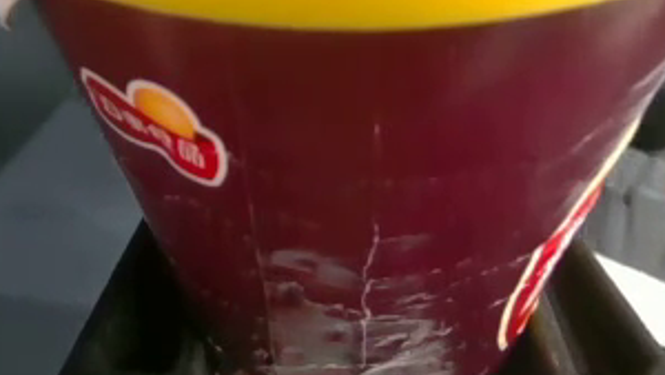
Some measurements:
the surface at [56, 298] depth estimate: 28.9 centimetres
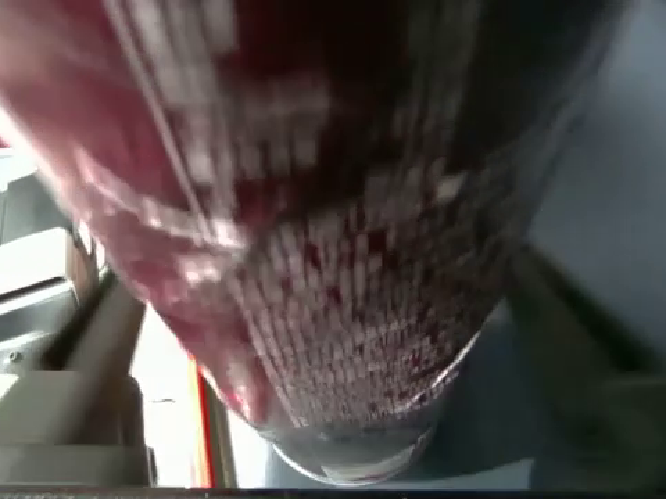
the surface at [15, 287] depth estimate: 34.0 centimetres
